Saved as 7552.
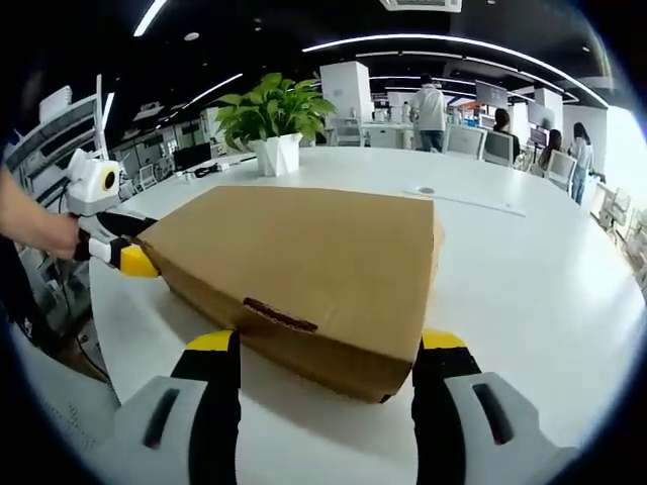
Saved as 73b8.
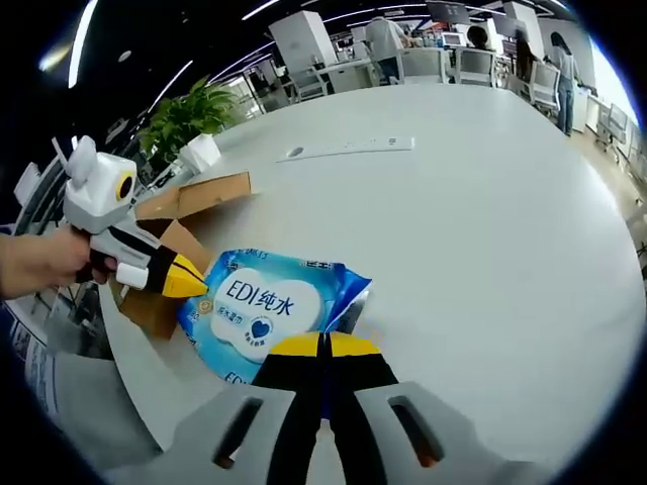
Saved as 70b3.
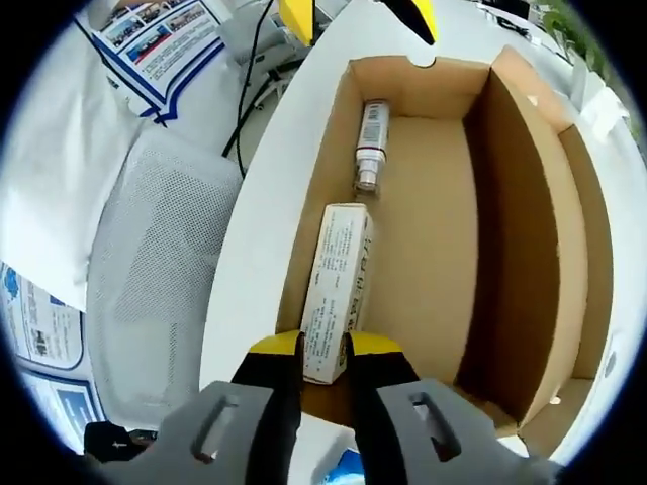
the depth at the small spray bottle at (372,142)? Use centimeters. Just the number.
18.9
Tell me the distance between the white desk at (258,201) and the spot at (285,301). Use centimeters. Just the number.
17.5
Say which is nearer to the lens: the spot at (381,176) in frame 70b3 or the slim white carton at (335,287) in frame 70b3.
slim white carton at (335,287) in frame 70b3
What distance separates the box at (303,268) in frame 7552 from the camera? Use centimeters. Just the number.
11.1
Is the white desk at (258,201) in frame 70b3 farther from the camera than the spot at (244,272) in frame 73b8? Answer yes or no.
yes
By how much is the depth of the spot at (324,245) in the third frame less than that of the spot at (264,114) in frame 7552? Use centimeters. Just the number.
39.1
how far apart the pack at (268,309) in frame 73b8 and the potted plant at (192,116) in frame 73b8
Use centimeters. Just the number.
71.9
